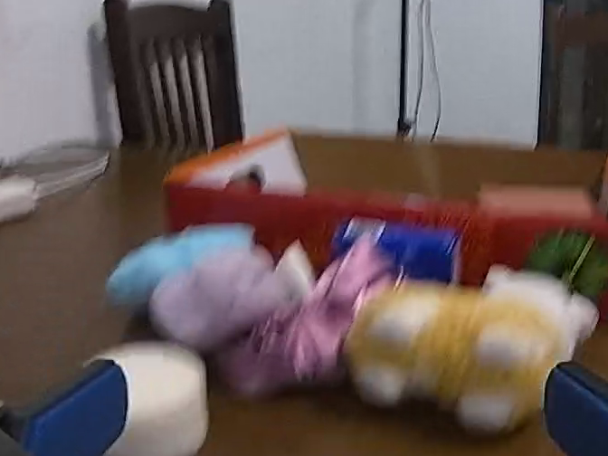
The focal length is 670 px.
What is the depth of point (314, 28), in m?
1.867
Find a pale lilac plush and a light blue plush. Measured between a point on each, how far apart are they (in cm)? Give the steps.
Pale lilac plush: pixel (203, 306), depth ≈ 32.5 cm
Light blue plush: pixel (122, 281), depth ≈ 40.6 cm
Offset in the image plane ≈ 6.9 cm
Depth offset = 40.6 - 32.5 = 8.1 cm
Straight-line distance = sqrt(offset in the image plane^2 + depth offset^2) = sqrt(6.9^2 + 8.1^2) = 10.6 cm
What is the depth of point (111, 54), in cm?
103.0
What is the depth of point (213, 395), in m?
0.336
